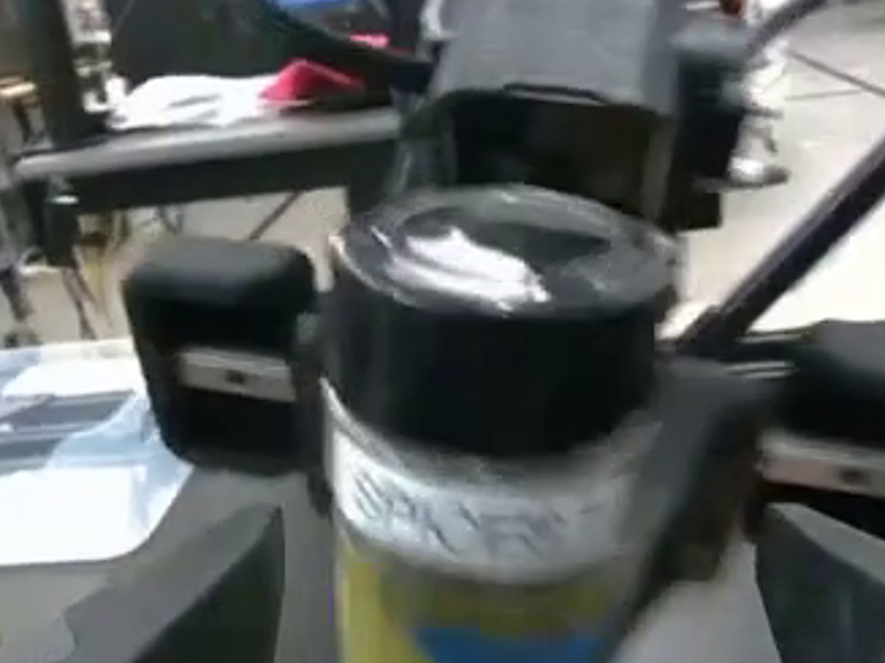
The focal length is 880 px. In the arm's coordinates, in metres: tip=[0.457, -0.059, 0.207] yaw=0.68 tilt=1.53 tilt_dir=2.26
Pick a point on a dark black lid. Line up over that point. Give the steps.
Dark black lid: pixel (500, 297)
Where the gripper would land: (526, 539)
Gap right in the image ≈ -0.001 m
Gap up in the image ≈ 0.001 m
Image right, in the arm's axes = (cos(yaw), sin(yaw)) = (cos(0.68), sin(0.68)) = (0.778, 0.629)
Image up, in the arm's axes = (-sin(yaw), cos(yaw)) = (-0.629, 0.778)
Move = gap right × image right + gap up × image up = -0.001 × (0.778, 0.629) + 0.001 × (-0.629, 0.778) = (-0.001, 0.000) m
Goal = tip + move = (0.457, -0.059) + (-0.001, 0.000) = (0.456, -0.059) m
Length of the move = √((-0.001)² + 0.000²) = 0.001 m
Lined up to begin with (within 0.02 m)? 0.001 < 0.02, so yes
